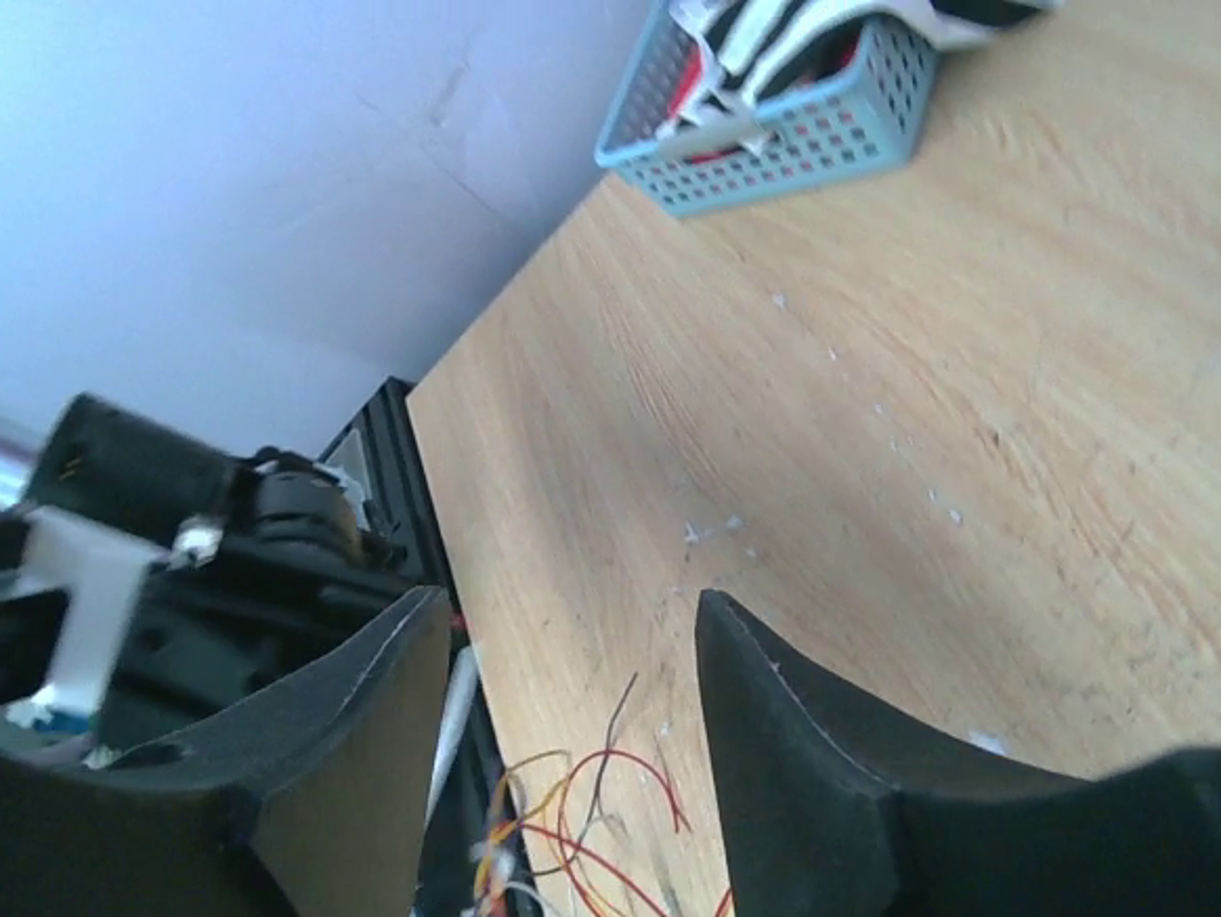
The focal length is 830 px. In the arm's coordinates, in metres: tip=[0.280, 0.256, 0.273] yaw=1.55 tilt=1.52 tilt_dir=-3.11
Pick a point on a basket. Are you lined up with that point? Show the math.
Basket: at (840, 126)
Where the gripper would land, going straight down: (1045, 855)
Gap right in the image ≈ 0.024 m (as if seen from straight overhead; perspective puts the point's pixel left of the landing spot)
Gap up in the image ≈ 0.386 m
Image right, in the arm's axes = (cos(yaw), sin(yaw)) = (cos(1.55), sin(1.55)) = (0.021, 1.000)
Image up, in the arm's axes = (-sin(yaw), cos(yaw)) = (-1.000, 0.021)
Move = gap right × image right + gap up × image up = 0.024 × (0.021, 1.000) + 0.386 × (-1.000, 0.021) = (-0.385, 0.032) m
Goal = tip + move = (0.280, 0.256) + (-0.385, 0.032) = (-0.105, 0.288) m
Length of the move = √((-0.385)² + 0.032²) = 0.386 m
Lined up (within 0.02 m)? 0.386 ≥ 0.02, so no
